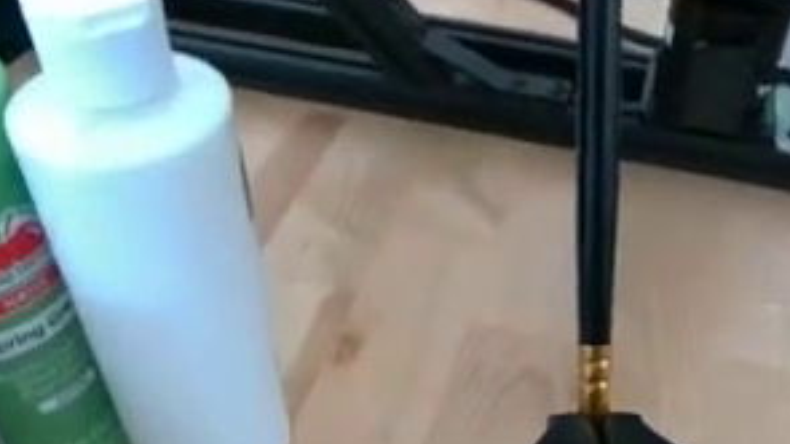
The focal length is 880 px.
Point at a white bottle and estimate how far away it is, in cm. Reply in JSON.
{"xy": [119, 121], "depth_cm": 18.7}
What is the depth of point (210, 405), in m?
0.25
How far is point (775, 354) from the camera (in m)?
0.34
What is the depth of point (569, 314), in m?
0.35
